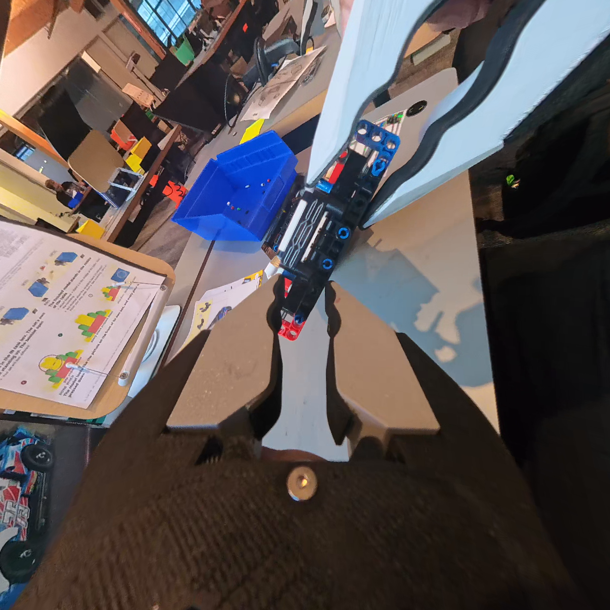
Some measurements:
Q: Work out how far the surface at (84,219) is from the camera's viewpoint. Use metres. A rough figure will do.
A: 4.60m
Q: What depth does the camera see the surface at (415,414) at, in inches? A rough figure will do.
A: 3in
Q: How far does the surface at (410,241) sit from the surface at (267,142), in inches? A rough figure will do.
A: 16in
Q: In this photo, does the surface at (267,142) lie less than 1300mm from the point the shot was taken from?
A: yes
